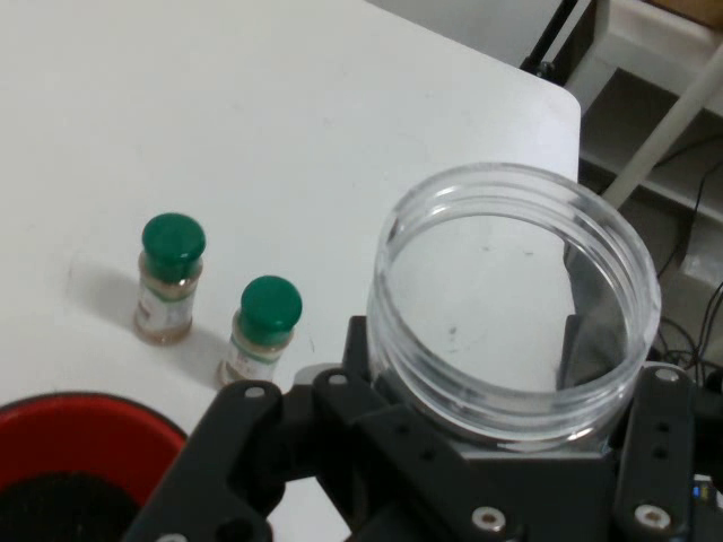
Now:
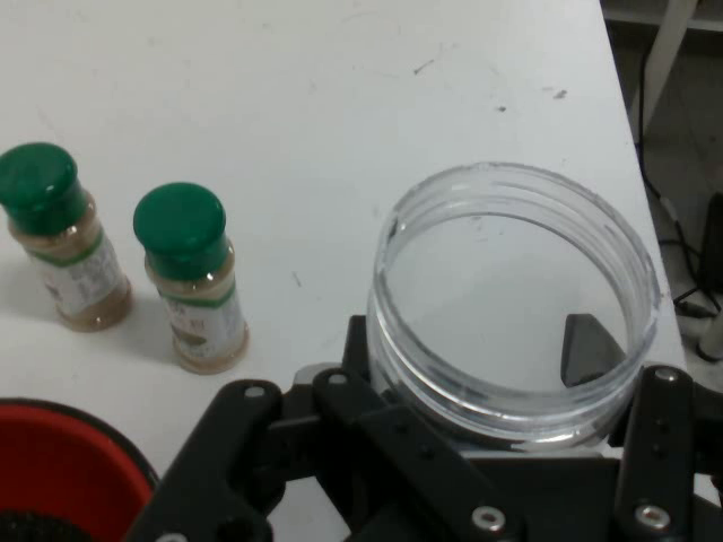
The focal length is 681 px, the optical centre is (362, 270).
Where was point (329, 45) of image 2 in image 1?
[371, 157]
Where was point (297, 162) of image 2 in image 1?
[329, 249]
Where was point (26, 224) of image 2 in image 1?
[156, 270]
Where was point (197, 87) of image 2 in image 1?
[264, 162]
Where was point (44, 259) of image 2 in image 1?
[154, 292]
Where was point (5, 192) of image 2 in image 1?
[156, 247]
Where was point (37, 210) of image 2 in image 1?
[172, 268]
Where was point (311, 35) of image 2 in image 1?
[359, 144]
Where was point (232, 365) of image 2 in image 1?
hidden
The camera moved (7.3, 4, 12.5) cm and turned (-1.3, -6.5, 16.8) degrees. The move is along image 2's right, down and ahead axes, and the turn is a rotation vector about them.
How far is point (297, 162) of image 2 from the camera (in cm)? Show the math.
Match in image 1: (329, 249)
Lens distortion: small
Corrected for the turn = (329, 249) rotated by (1.3, 6.5, -16.8) degrees = (398, 233)
Shift in x = 398 - 297 = 101 px
Pixels from centre = 398 - 362 = 36 px
Depth = (focal length × move right - pixels from centre × move ahead) / shift = (681 × 7.3 - 36 × 12.5) / 101 = (4971.3 - 450) / 101 = 4521.3 / 101 = 44.8 cm
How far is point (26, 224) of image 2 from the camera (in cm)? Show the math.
Match in image 1: (156, 270)
Lens distortion: small
Corrected for the turn = (156, 270) rotated by (1.3, 6.5, -16.8) degrees = (243, 302)
Shift in x = 243 - 26 = 217 px
Pixels from centre = 243 - 362 = -119 px
Depth = (focal length × move right - pixels from centre × move ahead) / shift = (681 × 7.3 - (-119) × 12.5) / 217 = (4971.3 - (-1487.5)) / 217 = 6458.8 / 217 = 29.8 cm
